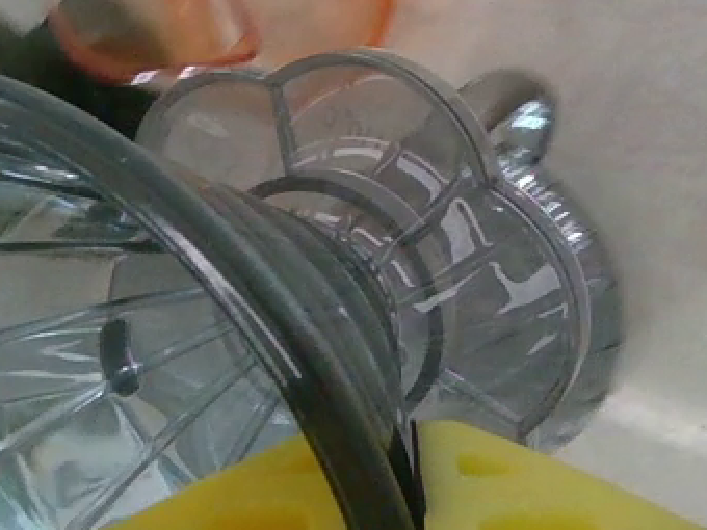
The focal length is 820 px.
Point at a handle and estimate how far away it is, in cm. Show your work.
Pixel: (514, 102)
Edges: (492, 70), (543, 154)
Size in the image = √((543 - 492)² + (154 - 70)²) = 98 px
Real size ≈ 3.3 cm
Distance from the camera = focal length · real size / size in the image = 820 · 3.3 / 98 = 27.6 cm
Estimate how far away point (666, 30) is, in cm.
24.7
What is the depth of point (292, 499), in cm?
7.2
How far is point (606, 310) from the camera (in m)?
0.264
